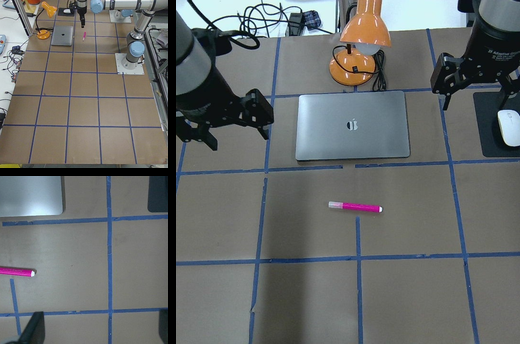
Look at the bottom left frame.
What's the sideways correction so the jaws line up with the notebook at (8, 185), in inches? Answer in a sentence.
The lateral move that lines the hand up with the notebook at (8, 185) is 7.2 in left.
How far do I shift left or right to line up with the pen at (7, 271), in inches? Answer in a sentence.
Centering the tool tip on the pen at (7, 271) calls for a sideways translation of 8.0 in left.
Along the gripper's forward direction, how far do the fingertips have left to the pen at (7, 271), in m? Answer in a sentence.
The remaining forward travel before the fingers are even with the pen at (7, 271) is 0.292 m.
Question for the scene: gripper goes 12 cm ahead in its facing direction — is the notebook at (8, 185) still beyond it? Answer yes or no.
yes
